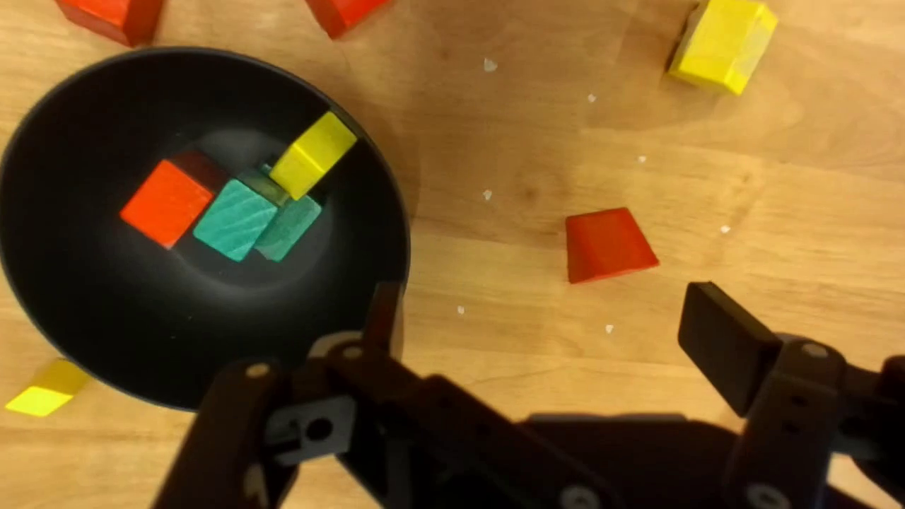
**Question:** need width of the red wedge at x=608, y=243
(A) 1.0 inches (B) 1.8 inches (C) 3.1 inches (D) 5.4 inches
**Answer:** (B) 1.8 inches

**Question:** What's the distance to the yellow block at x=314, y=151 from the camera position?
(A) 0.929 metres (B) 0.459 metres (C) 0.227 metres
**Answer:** (C) 0.227 metres

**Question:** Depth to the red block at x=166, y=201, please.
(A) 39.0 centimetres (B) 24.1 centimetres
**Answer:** (B) 24.1 centimetres

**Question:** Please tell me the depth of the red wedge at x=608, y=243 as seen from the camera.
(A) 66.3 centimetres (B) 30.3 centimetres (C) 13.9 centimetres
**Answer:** (B) 30.3 centimetres

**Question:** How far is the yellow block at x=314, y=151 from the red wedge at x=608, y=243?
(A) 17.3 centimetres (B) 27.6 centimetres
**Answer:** (A) 17.3 centimetres

